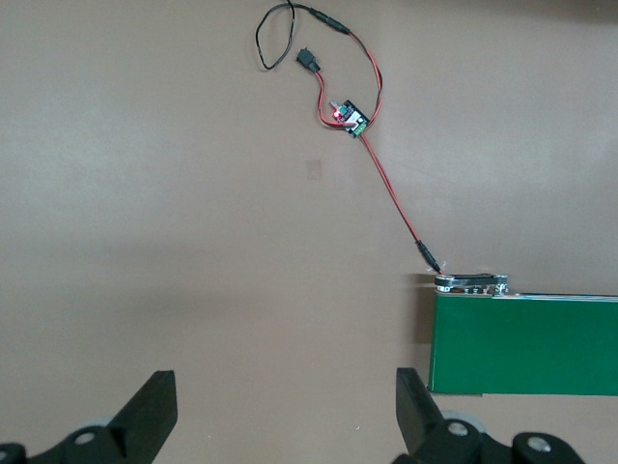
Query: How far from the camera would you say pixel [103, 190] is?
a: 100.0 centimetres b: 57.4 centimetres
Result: b
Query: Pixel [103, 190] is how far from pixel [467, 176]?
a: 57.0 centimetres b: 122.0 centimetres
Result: a
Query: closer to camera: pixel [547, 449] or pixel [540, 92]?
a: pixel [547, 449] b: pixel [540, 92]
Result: a
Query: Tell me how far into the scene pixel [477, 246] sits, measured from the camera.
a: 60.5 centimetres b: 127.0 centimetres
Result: a
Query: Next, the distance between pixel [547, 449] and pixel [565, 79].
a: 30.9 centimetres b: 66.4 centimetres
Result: b
